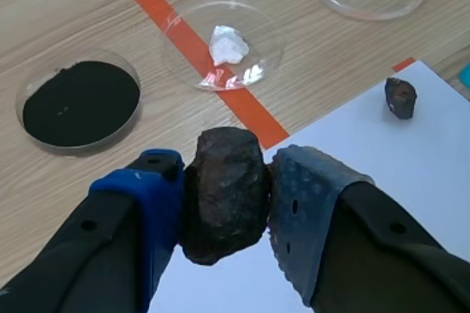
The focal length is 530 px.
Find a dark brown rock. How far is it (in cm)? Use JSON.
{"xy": [224, 204], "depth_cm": 13.6}
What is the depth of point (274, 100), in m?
0.365
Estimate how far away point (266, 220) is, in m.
0.148
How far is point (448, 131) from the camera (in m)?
0.344
